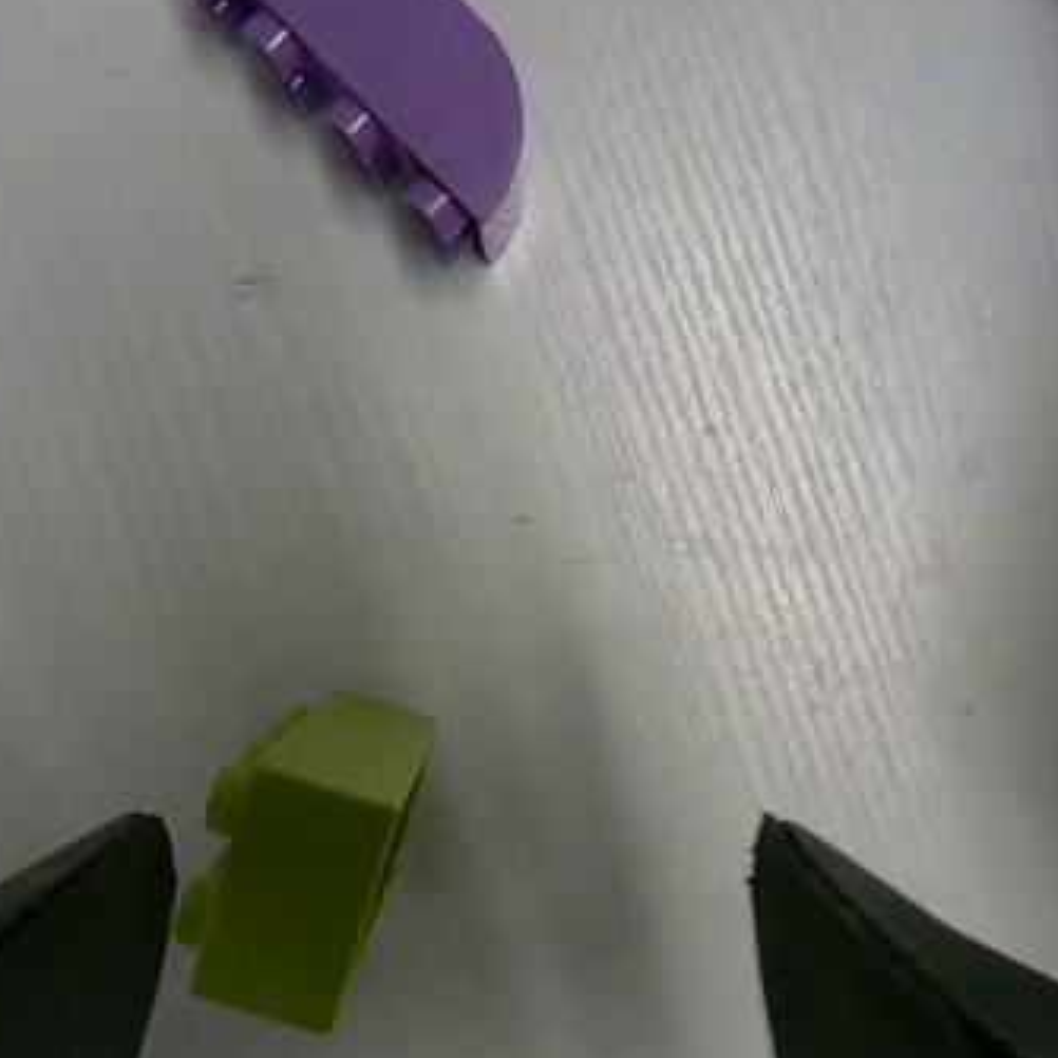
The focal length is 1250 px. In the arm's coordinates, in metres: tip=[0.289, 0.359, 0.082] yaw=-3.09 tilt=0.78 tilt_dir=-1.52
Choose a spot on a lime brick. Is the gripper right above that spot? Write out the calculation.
Lime brick: pixel (308, 856)
Where the gripper would land: (476, 762)
Offset right in the image ≈ -0.018 m
Offset up in the image ≈ -0.002 m
Image right, in the arm's axes = (cos(yaw), sin(yaw)) = (cos(-3.09), sin(-3.09)) = (-0.999, -0.052)
Image up, in the arm's axes = (-sin(yaw), cos(yaw)) = (0.052, -0.999)
Move = offset right · image right + offset up · image up = -0.018 · (-0.999, -0.052) + (-0.002) · (0.052, -0.999) = (0.018, 0.003) m
New position = tip + move = (0.289, 0.359) + (0.018, 0.003) = (0.307, 0.362) m
Distance to move = √(0.018² + 0.003²) = 0.018 m
Lined up (within 0.02 m)? 0.018 < 0.02, so yes
